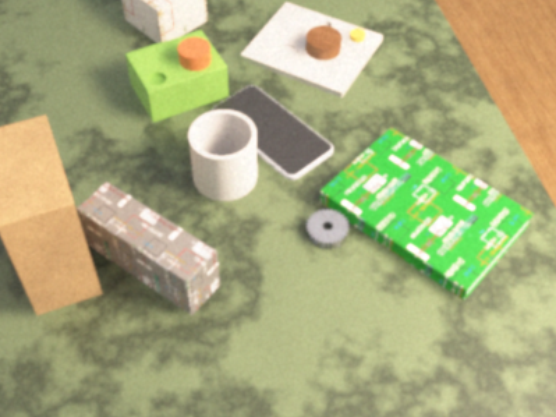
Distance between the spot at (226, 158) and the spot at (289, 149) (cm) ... 11.9
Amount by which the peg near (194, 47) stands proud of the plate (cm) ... 2.1
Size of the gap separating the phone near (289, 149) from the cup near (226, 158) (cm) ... 1.3
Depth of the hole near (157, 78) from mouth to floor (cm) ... 0.8
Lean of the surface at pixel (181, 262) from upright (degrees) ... 90
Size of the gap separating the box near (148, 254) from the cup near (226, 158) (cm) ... 8.4
